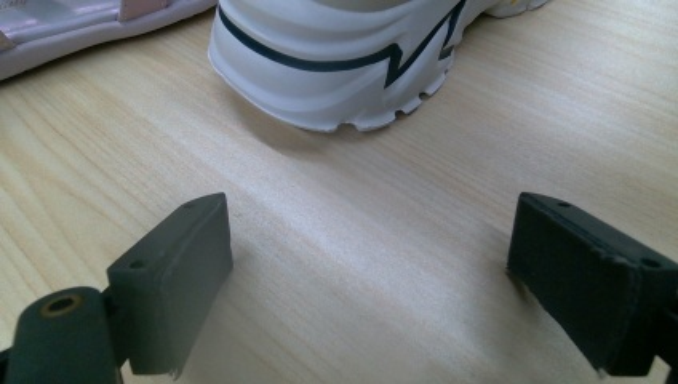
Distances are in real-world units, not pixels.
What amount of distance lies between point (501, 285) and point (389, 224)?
3.6 centimetres

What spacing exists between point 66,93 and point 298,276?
0.120 meters

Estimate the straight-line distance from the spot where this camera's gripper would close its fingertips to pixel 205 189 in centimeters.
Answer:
5.3

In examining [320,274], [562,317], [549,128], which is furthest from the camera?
[549,128]

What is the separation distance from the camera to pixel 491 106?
0.423 feet

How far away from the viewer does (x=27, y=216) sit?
0.364ft

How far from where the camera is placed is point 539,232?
3.06 inches

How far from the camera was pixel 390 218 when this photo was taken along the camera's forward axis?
0.108 metres

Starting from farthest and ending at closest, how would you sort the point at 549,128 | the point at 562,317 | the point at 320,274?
the point at 549,128
the point at 320,274
the point at 562,317

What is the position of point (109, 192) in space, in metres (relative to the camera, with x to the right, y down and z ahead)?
(-0.076, 0.000, 0.115)

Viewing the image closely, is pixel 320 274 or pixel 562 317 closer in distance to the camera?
pixel 562 317

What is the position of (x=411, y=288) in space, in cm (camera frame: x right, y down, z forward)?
(2.1, 2.7, 9.8)

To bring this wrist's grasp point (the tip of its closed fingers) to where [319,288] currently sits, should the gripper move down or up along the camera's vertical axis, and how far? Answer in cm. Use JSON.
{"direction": "down", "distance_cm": 2.1}

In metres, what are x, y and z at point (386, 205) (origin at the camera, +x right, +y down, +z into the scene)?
(0.015, 0.004, 0.111)

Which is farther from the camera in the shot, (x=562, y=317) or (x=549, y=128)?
(x=549, y=128)

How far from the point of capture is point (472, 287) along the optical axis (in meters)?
0.098

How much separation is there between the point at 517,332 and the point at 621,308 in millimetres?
37

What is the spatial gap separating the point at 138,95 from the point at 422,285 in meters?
0.126

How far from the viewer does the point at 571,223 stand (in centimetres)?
7.1

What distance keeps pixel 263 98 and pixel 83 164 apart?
0.224 ft

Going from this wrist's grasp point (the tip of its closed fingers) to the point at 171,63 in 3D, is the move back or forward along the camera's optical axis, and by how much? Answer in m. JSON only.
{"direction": "forward", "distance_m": 0.031}

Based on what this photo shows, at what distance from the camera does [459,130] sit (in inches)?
4.88

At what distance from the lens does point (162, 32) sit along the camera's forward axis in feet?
0.499

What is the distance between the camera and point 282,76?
10.3cm

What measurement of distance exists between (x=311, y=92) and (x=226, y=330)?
0.237 feet

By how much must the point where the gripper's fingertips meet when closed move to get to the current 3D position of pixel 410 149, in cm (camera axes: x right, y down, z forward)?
(1.6, -2.1, 0.8)

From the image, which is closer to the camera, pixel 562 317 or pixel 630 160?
pixel 562 317
